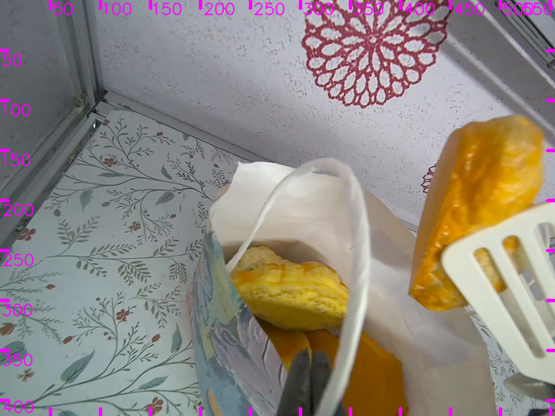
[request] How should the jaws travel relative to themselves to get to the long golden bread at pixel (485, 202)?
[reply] right: 76 millimetres, then up: 47 millimetres, then forward: 37 millimetres
